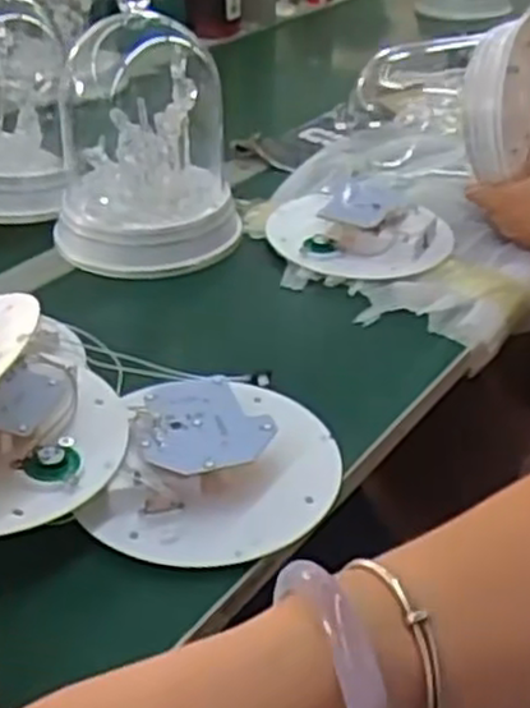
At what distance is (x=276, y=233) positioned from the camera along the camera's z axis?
726 mm

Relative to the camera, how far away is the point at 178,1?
1.503m

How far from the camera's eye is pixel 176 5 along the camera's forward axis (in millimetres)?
1503

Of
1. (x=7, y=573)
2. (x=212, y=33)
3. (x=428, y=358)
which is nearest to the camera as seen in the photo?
(x=7, y=573)

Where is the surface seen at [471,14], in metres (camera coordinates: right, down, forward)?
(0.304, -0.498, 1.308)

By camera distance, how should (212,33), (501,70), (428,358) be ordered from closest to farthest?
1. (428,358)
2. (501,70)
3. (212,33)

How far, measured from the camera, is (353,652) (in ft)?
0.887

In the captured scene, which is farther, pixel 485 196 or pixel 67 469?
pixel 485 196

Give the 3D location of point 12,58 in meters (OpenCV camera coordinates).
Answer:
(-0.206, -0.240, 0.716)

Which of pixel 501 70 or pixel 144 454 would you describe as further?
pixel 501 70

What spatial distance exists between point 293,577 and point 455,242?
484 mm

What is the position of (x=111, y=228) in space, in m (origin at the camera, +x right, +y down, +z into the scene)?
(-0.116, -0.095, 0.677)

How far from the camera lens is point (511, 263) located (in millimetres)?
694

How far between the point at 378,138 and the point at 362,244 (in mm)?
170

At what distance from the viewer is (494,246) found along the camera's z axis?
28.46 inches

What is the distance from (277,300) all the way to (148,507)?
0.249 m

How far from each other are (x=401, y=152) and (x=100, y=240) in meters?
0.301

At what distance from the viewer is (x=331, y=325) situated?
0.652m

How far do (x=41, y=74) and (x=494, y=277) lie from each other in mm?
394

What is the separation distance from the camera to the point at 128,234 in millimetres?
677

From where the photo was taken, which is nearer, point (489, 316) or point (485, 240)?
point (489, 316)

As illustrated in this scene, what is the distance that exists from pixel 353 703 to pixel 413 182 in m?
0.603

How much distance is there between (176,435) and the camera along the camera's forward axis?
0.487m
